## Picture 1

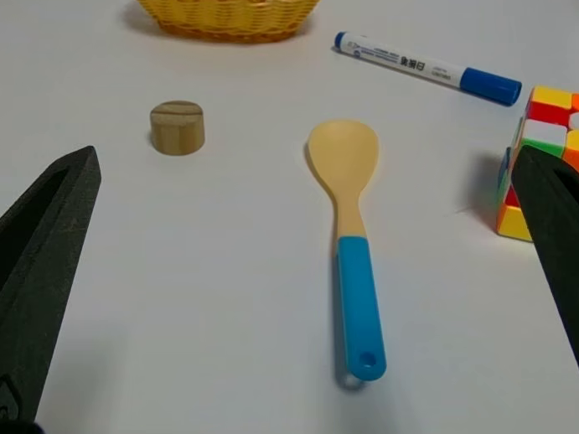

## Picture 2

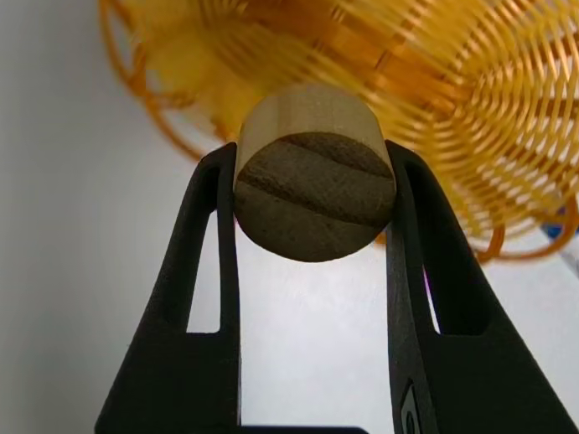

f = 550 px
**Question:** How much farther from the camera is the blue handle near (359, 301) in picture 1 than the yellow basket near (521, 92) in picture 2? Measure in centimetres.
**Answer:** 4.1 cm.

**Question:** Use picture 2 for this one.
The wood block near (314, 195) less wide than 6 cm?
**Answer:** Yes.

